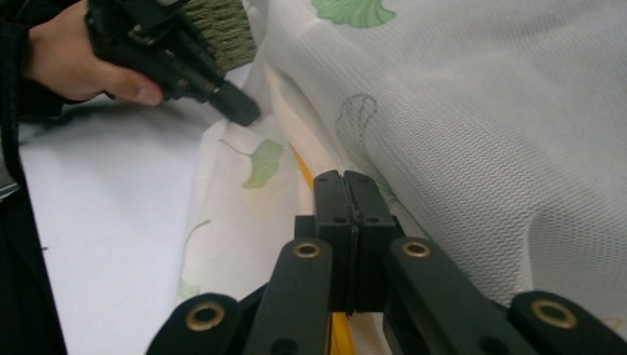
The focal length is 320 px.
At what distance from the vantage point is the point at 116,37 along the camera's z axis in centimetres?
22.4

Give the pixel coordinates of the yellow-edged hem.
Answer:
(303, 166)

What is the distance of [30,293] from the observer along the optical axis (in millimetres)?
266

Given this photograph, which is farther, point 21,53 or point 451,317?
point 21,53

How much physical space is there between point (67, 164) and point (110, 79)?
0.308 ft

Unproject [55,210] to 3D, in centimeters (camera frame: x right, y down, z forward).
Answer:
(-19.5, 2.5, 24.2)

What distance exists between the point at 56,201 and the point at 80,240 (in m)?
0.048

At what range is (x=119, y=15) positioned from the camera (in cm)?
22.2

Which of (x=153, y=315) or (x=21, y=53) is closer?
(x=153, y=315)

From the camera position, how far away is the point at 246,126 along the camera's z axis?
11.32 inches

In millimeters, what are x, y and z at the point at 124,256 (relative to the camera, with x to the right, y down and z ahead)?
(-128, 54, 217)

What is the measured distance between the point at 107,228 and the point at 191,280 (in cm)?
8.3

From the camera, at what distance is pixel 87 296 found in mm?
200

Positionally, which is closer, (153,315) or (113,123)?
(153,315)

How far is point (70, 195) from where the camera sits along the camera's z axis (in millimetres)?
251

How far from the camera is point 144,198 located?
0.249 metres

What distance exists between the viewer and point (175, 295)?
0.200m

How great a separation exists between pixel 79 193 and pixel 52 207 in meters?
0.020
